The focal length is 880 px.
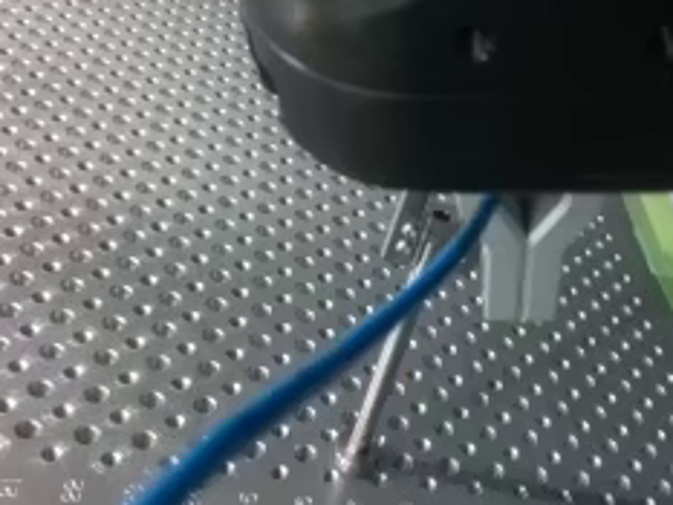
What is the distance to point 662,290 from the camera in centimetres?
49.7

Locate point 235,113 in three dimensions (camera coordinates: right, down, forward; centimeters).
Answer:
(-6.0, -8.3, 54.3)

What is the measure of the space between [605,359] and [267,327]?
6.79 inches

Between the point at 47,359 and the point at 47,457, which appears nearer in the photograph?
the point at 47,457

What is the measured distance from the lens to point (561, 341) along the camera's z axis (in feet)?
1.44

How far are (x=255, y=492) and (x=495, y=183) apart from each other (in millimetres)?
265

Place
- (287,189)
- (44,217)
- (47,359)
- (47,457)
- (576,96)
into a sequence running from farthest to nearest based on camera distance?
(287,189)
(44,217)
(47,359)
(47,457)
(576,96)

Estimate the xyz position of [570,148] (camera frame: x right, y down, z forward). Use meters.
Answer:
(0.023, -0.011, 0.086)

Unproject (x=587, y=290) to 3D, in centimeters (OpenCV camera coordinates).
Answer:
(14.1, 2.1, 48.0)

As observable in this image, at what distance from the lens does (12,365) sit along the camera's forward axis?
358 mm

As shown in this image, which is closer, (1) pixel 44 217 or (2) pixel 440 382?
(2) pixel 440 382

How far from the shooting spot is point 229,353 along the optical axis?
0.39 m

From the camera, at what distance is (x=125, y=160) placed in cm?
47.9

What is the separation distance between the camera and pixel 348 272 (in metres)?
0.45

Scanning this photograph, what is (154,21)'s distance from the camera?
61.0 cm

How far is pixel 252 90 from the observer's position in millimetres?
568

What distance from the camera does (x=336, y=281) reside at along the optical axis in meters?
0.44

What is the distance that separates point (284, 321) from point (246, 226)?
0.07 meters

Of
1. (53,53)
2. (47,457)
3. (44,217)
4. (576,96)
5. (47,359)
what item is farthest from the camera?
(53,53)

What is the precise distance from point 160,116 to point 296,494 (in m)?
0.27

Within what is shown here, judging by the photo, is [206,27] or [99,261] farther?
[206,27]

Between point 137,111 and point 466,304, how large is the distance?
220 mm

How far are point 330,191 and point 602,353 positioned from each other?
0.17 m
